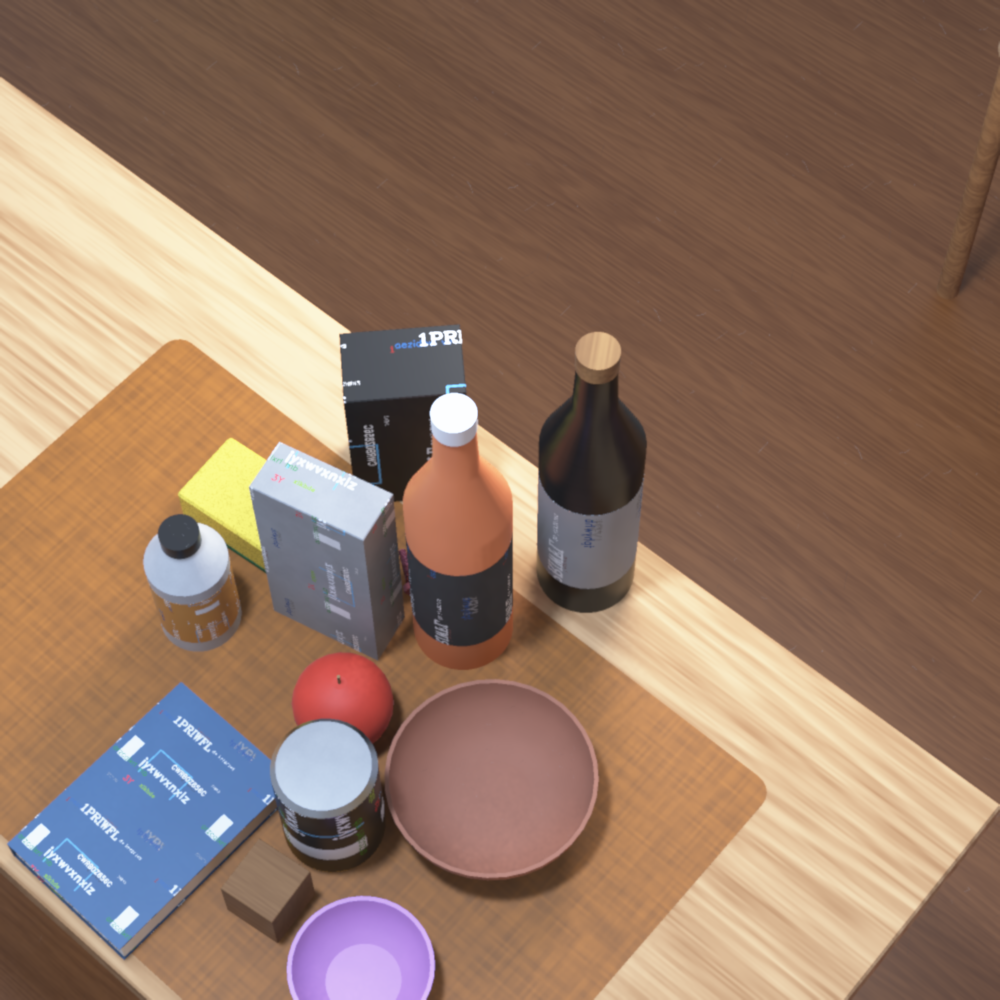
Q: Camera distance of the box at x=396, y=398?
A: 1.60 m
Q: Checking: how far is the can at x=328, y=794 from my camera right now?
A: 1.49 m
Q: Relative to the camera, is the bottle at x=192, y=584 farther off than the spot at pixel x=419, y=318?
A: no
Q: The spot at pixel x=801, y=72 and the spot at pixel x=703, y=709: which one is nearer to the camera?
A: the spot at pixel x=703, y=709
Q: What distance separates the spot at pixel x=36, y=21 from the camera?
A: 3.01 m
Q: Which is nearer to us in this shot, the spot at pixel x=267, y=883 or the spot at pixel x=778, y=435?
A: the spot at pixel x=267, y=883
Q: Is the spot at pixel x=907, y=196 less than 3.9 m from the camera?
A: yes
